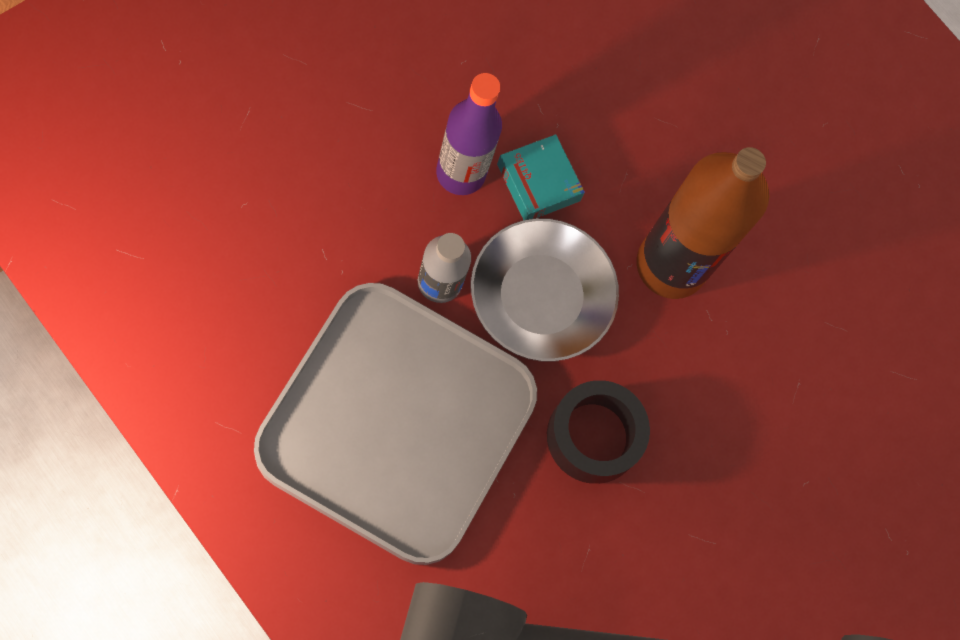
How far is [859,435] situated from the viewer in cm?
168.6

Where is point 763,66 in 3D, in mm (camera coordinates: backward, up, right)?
(-1813, 319, 357)

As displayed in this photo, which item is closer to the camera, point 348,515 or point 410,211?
point 348,515

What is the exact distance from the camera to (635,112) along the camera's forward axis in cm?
177.2

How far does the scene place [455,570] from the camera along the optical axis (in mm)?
1581

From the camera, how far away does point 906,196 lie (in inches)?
70.27

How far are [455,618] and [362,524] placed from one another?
393 mm

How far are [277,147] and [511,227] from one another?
293mm

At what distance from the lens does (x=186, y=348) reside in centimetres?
161.6

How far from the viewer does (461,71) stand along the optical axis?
1.76 metres

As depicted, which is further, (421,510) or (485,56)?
(485,56)

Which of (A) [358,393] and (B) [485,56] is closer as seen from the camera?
(A) [358,393]

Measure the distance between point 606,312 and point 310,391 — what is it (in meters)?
0.35

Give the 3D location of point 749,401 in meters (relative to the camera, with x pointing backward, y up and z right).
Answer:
(-1.681, -0.095, 0.315)

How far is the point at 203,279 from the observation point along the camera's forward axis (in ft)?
5.39

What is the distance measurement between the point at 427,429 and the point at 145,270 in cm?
36.8

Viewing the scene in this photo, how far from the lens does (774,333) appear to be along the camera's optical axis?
5.610ft
